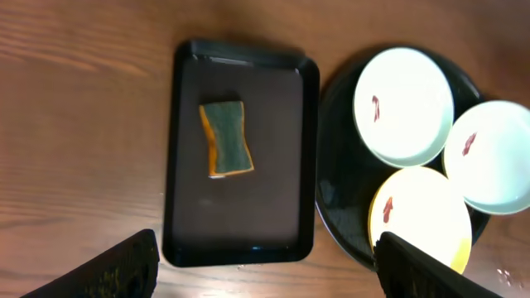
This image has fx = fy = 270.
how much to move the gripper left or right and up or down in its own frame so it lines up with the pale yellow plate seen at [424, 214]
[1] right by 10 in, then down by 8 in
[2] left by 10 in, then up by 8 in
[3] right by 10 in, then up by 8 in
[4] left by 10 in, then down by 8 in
1
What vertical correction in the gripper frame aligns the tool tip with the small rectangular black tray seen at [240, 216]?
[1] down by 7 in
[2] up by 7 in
1
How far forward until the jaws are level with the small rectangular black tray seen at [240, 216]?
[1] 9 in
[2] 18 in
1
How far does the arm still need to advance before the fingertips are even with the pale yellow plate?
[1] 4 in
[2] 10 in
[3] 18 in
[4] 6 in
2
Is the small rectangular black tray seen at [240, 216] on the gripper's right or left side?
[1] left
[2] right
1
